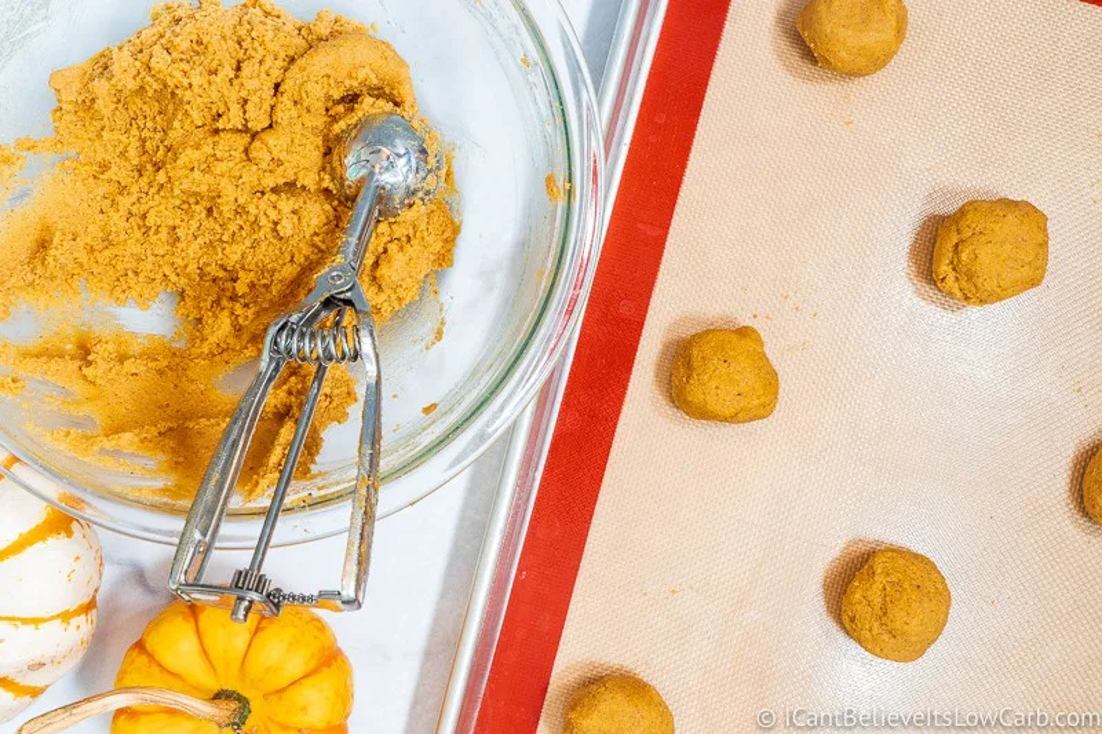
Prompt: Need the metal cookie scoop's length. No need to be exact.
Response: about 16 centimeters

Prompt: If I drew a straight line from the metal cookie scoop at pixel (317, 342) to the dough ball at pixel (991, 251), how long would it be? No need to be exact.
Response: about 26 centimeters

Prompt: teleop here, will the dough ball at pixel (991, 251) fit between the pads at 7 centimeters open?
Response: yes

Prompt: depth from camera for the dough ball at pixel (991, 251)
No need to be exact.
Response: about 51 centimeters

